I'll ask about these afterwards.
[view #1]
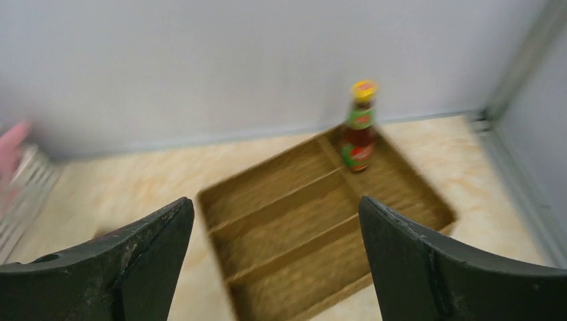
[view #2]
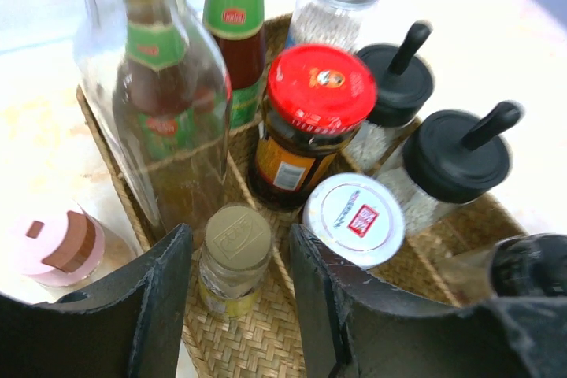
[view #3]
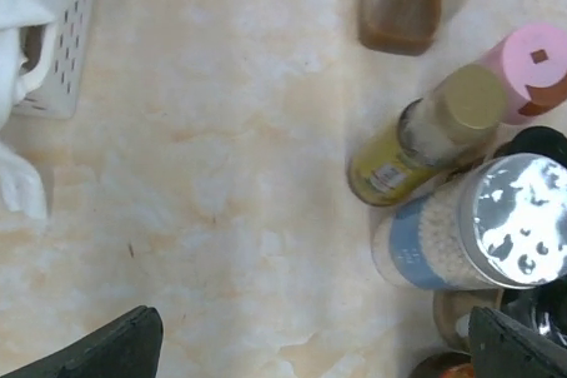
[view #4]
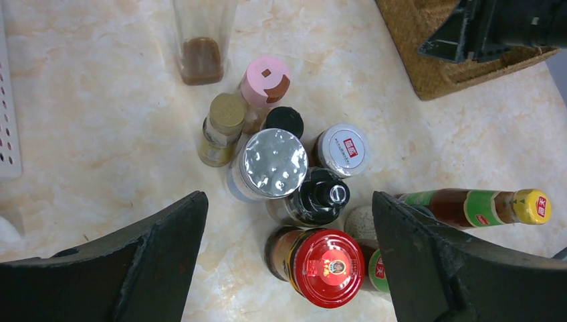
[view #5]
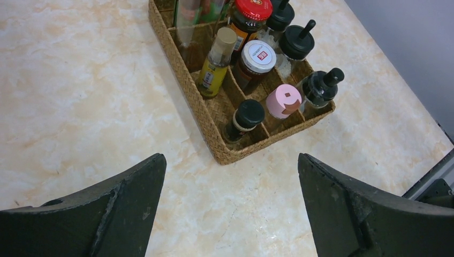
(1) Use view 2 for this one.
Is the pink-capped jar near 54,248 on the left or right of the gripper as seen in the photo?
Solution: left
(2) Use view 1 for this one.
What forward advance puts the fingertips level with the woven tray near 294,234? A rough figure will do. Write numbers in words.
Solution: one hundred forty-six millimetres
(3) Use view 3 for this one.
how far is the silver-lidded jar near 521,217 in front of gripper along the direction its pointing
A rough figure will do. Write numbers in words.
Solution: seventy-six millimetres
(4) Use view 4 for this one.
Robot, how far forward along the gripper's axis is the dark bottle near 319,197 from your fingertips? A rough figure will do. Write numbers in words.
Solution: sixty-seven millimetres
